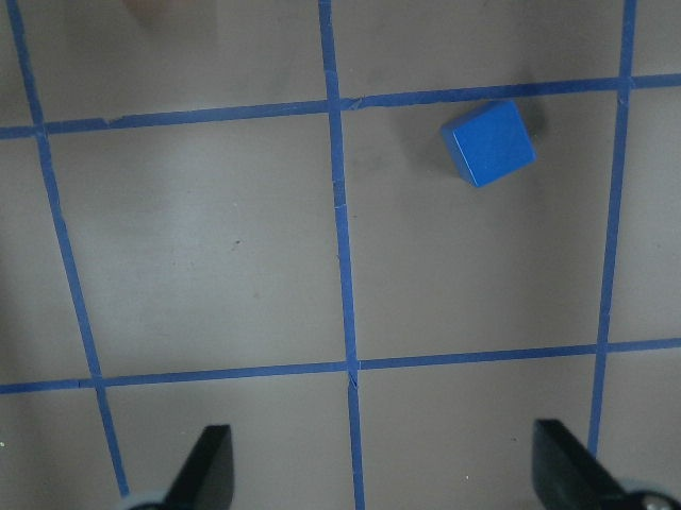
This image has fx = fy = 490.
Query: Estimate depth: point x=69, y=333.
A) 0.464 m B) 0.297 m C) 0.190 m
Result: A
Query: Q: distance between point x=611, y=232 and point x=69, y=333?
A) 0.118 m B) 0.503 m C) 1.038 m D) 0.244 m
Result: B
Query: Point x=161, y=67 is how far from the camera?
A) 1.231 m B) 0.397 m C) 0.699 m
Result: B
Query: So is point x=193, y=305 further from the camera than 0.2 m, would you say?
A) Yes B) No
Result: A
